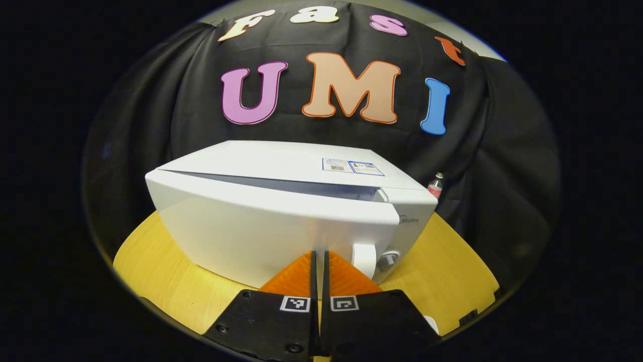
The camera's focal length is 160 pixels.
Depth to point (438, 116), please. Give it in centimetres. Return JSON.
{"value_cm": 46.4}
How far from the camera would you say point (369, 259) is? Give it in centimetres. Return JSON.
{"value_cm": 12.5}
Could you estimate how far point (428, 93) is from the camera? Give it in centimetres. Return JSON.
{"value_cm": 42.7}
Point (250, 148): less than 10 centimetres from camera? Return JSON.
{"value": false}
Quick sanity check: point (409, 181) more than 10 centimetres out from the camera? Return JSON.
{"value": true}
